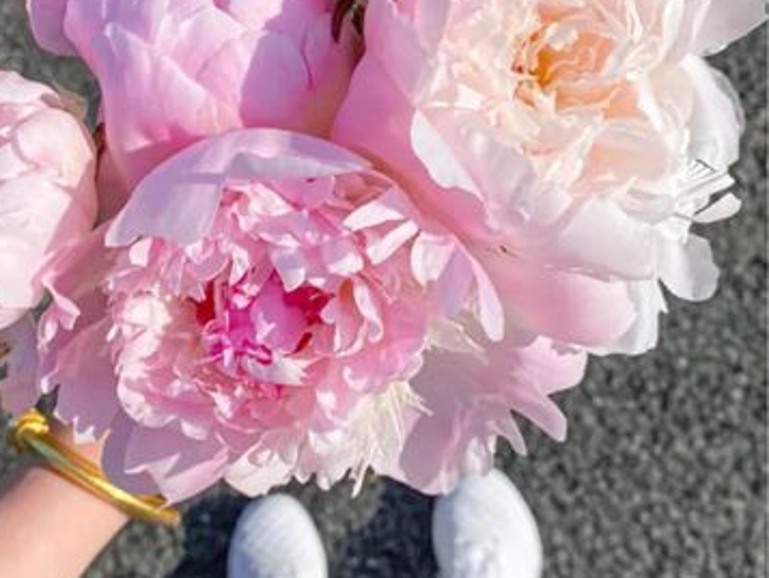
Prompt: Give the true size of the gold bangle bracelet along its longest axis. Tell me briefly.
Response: Maybe 71 mm.

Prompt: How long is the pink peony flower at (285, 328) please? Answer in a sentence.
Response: I'd say 133 mm.

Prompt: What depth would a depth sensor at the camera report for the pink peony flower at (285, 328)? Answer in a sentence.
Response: The depth is 447 mm.

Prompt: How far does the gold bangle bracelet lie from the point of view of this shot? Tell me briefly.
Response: Somewhere near 659 mm.

